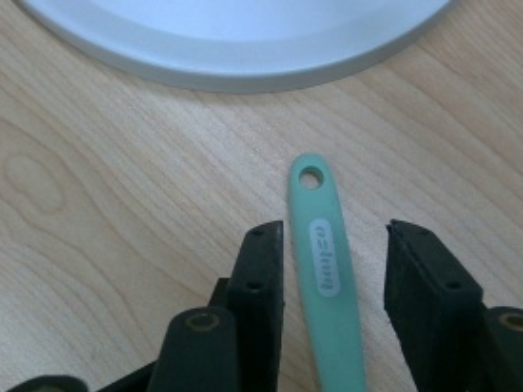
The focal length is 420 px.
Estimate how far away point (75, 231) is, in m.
0.14
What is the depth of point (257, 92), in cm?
14.5
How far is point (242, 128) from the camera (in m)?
0.14
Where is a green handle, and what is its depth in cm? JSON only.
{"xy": [329, 314], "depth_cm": 13.3}
